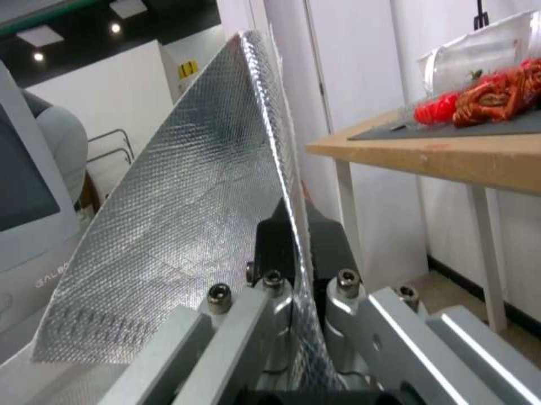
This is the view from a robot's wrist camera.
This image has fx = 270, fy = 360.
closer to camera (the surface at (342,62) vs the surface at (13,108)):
the surface at (13,108)
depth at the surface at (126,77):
3.12 meters
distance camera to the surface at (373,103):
1.35 meters
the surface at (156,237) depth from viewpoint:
0.17 meters
